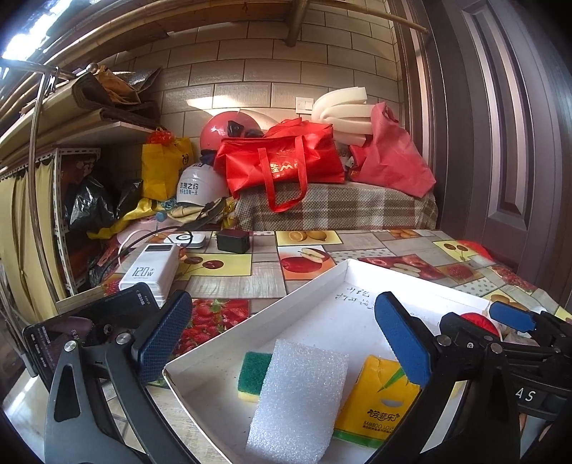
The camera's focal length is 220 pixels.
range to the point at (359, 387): 4.9 inches
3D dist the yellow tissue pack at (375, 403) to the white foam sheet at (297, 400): 2.3 inches
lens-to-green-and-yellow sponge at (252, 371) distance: 5.7 inches
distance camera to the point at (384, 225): 27.5 inches
